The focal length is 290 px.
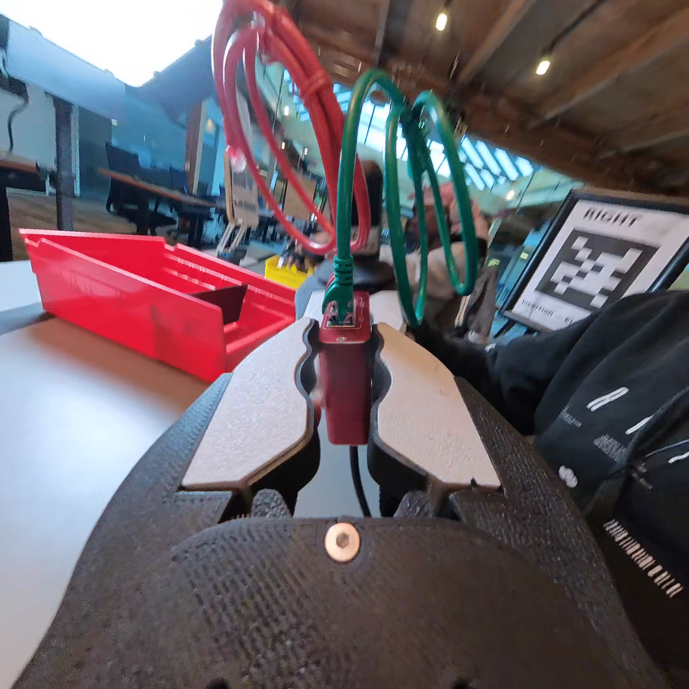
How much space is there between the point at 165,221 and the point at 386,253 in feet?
11.84

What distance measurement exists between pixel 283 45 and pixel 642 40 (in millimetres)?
4786

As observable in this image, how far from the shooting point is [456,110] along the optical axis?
411.4cm

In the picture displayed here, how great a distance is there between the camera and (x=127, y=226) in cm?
414.1

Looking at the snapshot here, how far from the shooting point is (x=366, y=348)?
0.401ft

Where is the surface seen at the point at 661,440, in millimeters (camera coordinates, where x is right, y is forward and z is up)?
(247, 226, -75)

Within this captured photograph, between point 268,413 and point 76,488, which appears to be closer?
point 268,413

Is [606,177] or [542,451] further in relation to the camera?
[606,177]

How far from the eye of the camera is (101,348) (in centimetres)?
35.8

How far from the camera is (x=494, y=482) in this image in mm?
64

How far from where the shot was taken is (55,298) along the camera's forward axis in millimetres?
375

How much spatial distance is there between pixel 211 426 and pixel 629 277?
0.78 metres

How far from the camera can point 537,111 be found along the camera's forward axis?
164.46 inches

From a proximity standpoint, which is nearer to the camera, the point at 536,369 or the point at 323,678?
the point at 323,678

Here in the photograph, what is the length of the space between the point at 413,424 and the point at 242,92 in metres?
1.08

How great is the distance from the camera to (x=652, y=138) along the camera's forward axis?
12.080ft

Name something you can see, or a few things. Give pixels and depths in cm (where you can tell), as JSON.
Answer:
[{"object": "table", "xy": [74, 429], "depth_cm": 24.8}, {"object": "green cord", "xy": [341, 276]}, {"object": "red bin", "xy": [149, 298], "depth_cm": 33.1}, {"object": "switch", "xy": [345, 384], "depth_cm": 13.2}]

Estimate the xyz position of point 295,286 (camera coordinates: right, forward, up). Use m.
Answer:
(-0.136, 0.811, 0.164)
